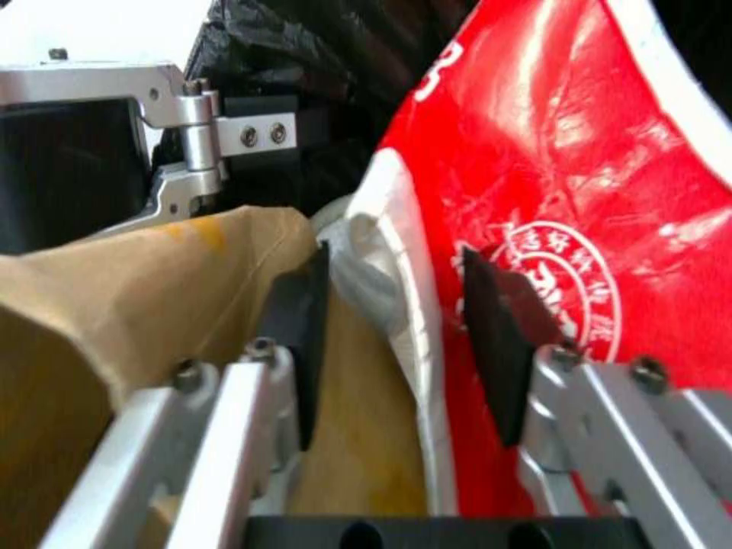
The distance between the lens and the spot at (141, 42) is 49.2 cm.
Between the spot at (141, 42) and the spot at (41, 39), the distance is 11.1 cm.
The spot at (41, 39) lies at roughly 46.3 cm from the camera.
